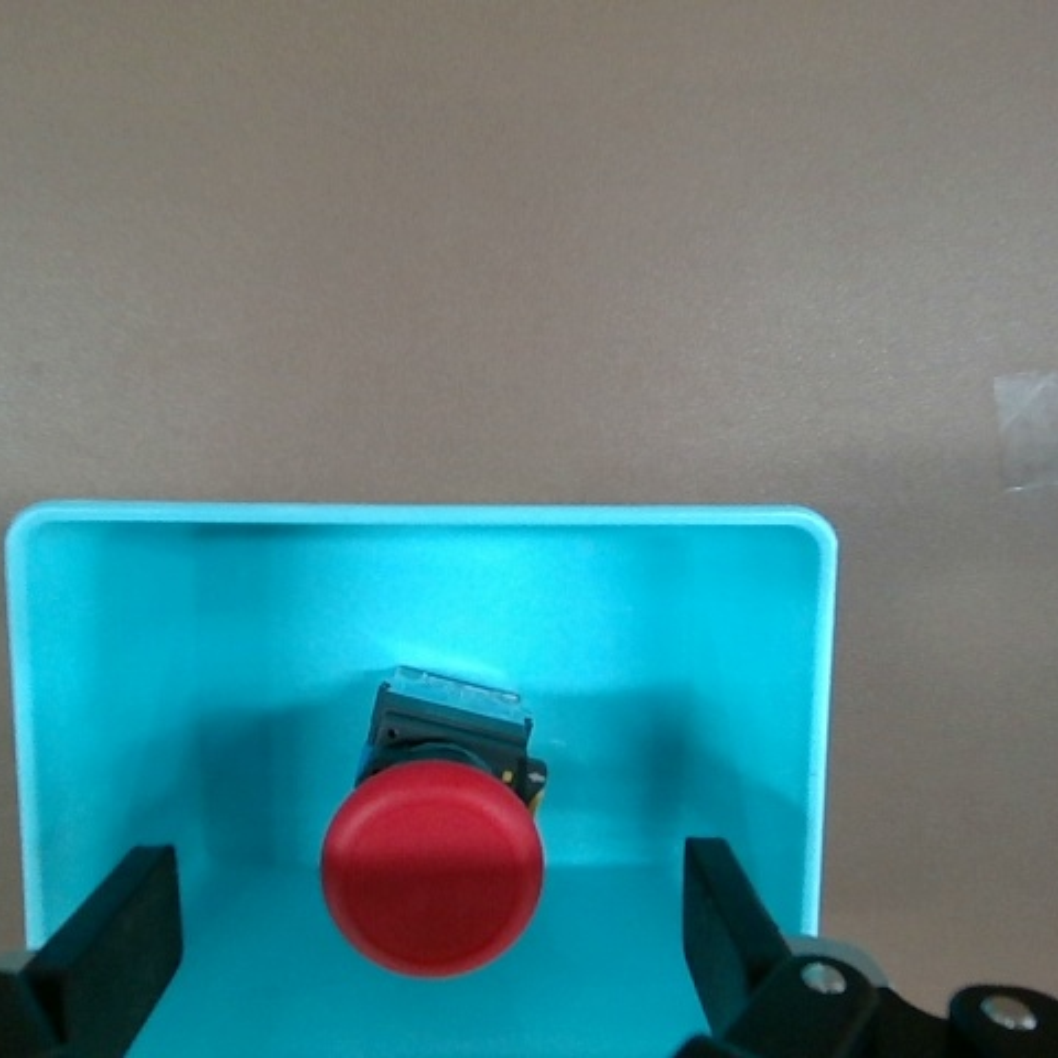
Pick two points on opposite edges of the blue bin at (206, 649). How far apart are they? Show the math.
Actual size ≈ 14.2 cm
Opposite edges: (20, 780), (823, 780)
Apparent size = 823 − 20 = 803 px
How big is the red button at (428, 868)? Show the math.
Actual size ≈ 3.7 cm
Opposite edges: (322, 868), (541, 868)
Apparent size = 541 − 322 = 219 px
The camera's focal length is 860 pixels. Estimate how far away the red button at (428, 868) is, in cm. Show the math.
Distance = focal length × actual size ÷ apparent size = 860 × 3.7 ÷ 219 = 14.5 cm
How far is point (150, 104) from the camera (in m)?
0.207
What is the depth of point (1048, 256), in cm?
21.7
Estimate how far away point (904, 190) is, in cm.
21.4
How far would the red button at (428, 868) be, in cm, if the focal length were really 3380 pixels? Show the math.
Distance = focal length × actual size ÷ apparent size = 3380 × 3.7 ÷ 219 = 57.1 cm
